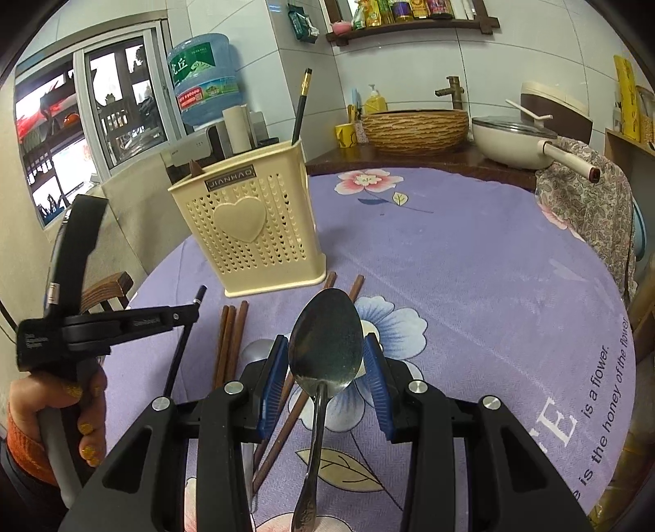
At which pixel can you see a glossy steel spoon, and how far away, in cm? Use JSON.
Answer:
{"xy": [326, 351], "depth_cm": 11.5}

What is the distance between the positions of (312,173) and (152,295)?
679 millimetres

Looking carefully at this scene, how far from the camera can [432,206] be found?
0.388 m

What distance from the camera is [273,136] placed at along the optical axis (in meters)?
0.915

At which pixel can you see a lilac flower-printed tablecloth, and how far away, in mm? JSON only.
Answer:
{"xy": [470, 286], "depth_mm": 227}

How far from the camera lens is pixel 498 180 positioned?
53.5cm

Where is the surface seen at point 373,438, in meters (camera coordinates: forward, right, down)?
(0.139, 0.031, 0.116)

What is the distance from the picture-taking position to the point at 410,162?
0.655m

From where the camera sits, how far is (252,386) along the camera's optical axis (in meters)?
0.080

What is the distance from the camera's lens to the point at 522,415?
11.0 cm

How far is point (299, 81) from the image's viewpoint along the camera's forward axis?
78.3 centimetres

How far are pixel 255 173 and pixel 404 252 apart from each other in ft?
0.644

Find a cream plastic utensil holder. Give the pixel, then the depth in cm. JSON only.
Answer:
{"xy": [254, 228], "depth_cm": 24.7}

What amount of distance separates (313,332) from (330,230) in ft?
0.933

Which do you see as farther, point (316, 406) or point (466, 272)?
point (466, 272)

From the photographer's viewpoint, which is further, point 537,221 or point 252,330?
point 537,221

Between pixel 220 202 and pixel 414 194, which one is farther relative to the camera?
pixel 414 194

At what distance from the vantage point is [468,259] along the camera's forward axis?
0.261 meters

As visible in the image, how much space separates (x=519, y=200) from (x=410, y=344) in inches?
13.95

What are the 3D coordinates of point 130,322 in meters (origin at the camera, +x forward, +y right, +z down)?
(0.110, -0.114, 0.032)
